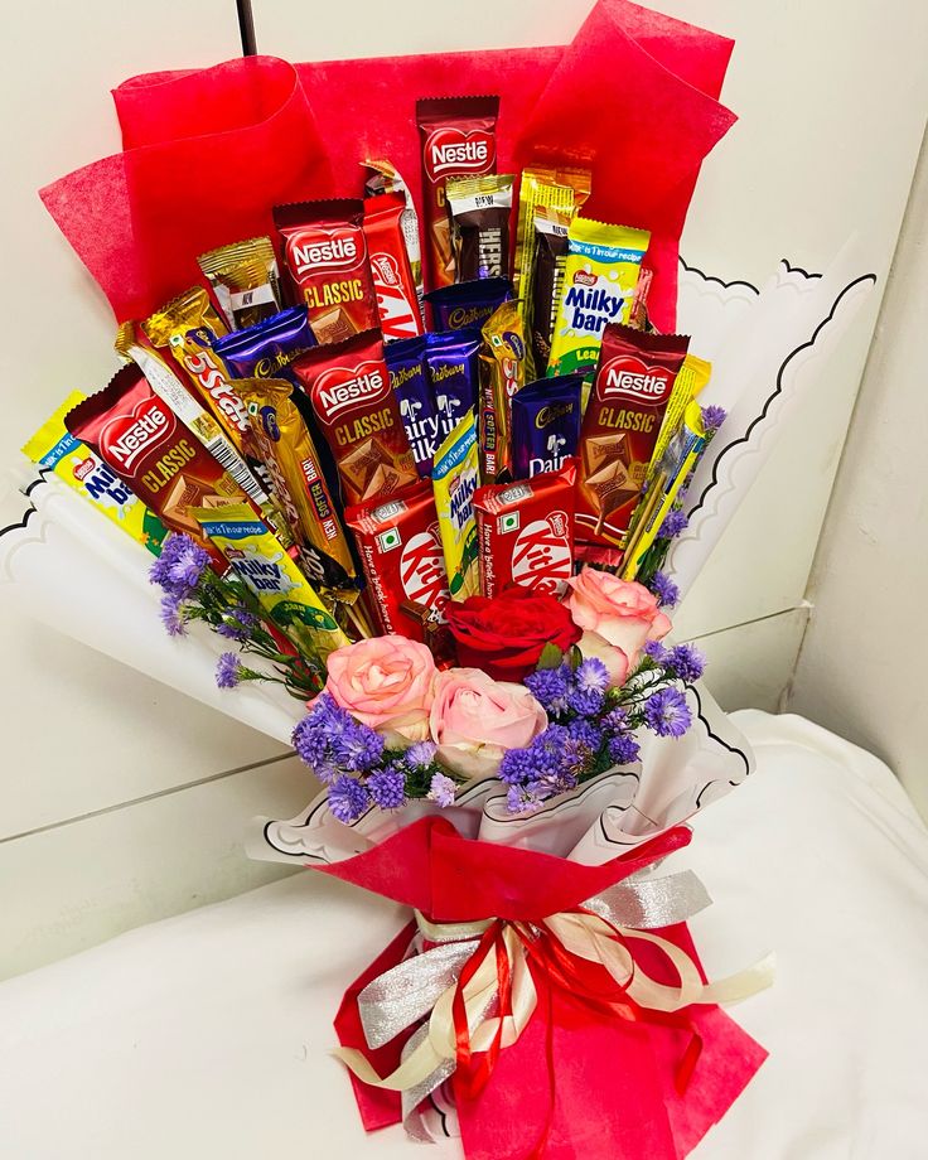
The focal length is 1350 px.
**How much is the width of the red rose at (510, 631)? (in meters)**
0.059 m

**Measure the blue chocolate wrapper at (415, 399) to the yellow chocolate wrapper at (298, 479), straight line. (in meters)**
0.071 m

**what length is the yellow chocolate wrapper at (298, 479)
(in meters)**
0.109 m

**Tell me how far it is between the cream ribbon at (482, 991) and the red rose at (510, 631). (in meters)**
0.228 m

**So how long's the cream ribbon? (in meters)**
0.249 m

